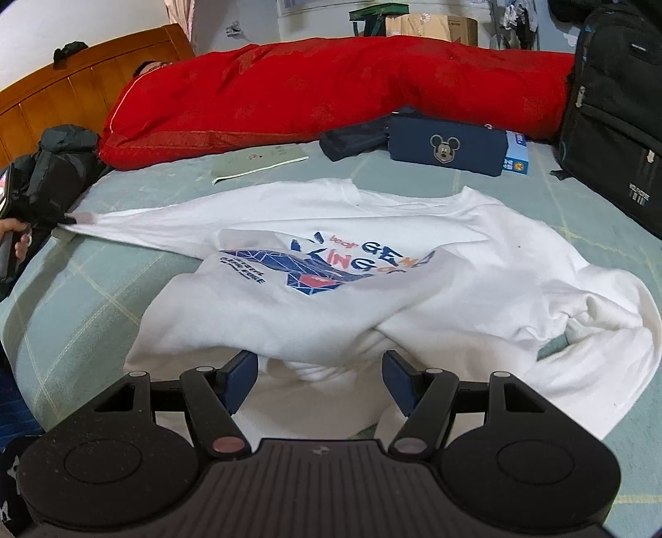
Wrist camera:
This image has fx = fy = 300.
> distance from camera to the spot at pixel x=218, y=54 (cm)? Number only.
78.1
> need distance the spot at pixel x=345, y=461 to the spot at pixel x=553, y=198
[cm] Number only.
47.9
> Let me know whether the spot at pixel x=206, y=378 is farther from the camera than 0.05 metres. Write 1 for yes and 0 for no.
1
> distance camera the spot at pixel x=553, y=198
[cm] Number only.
34.7
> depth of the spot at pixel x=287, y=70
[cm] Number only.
63.1
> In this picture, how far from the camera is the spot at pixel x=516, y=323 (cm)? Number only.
19.3
